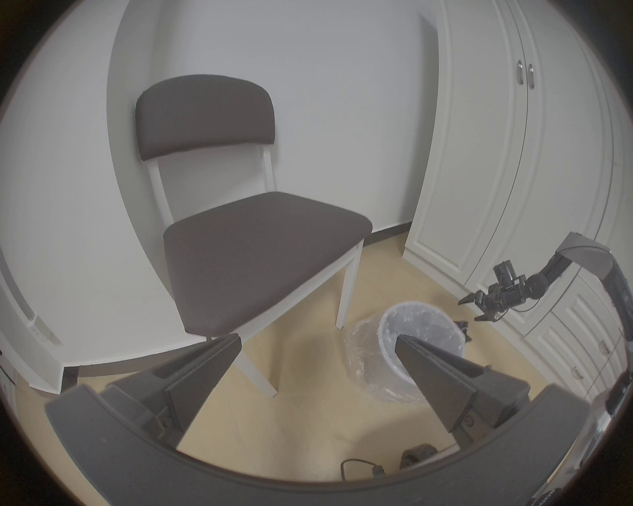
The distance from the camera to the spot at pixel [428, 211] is 75.3 cm.
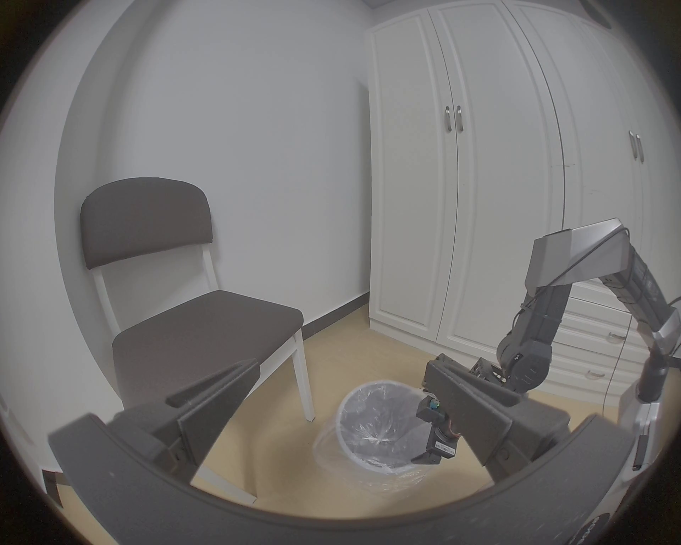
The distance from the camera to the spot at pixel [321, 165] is 84.1 cm.
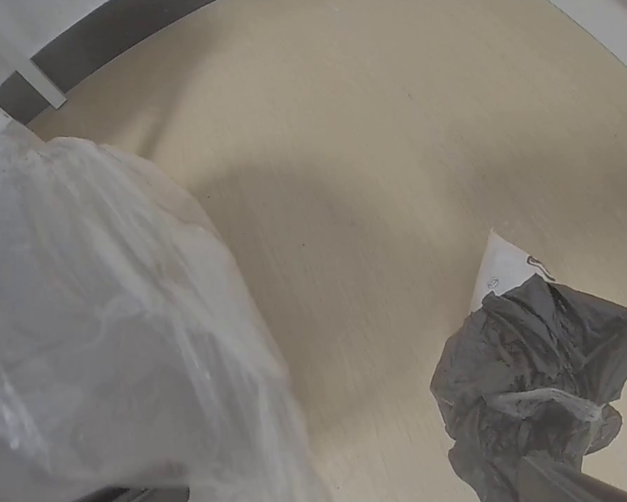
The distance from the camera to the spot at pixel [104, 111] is 50.4 cm.
